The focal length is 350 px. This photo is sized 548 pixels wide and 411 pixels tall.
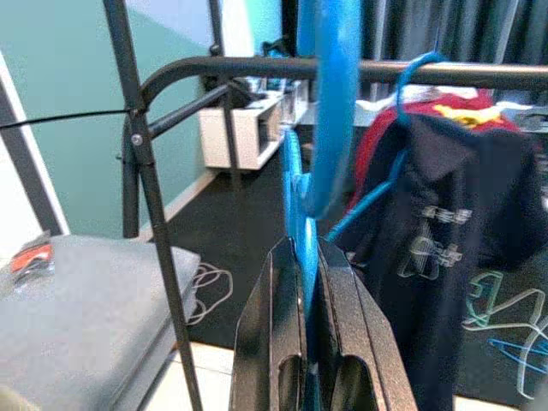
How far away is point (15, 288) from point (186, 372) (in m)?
0.59

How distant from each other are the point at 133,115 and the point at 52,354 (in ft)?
1.98

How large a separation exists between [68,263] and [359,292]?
1.05 m

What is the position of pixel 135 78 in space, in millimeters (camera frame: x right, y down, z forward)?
(-136, -117, 339)

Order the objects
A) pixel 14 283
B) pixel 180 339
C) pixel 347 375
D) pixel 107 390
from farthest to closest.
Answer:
pixel 14 283 > pixel 107 390 > pixel 180 339 > pixel 347 375

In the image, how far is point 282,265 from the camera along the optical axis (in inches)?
3.24

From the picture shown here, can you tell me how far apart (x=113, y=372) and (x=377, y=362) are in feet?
2.52

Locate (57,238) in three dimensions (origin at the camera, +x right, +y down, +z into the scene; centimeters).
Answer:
(-66.4, 12.5, 105.3)

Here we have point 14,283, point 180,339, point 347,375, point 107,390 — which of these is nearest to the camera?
point 347,375

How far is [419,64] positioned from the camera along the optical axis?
25.7cm

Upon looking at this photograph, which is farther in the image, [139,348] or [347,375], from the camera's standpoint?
[139,348]

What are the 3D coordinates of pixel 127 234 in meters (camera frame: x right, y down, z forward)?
(-0.163, 0.040, 0.382)

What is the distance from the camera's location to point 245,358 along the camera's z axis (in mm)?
67

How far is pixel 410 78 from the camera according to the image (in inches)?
10.20

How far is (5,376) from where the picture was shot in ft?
2.12

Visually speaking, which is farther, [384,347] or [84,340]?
[84,340]

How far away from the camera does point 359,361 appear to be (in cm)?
6.5

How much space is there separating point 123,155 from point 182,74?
0.10 m

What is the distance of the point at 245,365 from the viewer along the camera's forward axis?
66 millimetres

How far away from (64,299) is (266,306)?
36.30 inches

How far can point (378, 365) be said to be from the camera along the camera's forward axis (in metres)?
0.06

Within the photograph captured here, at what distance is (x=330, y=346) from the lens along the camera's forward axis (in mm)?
69

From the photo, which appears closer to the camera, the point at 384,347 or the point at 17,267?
the point at 384,347
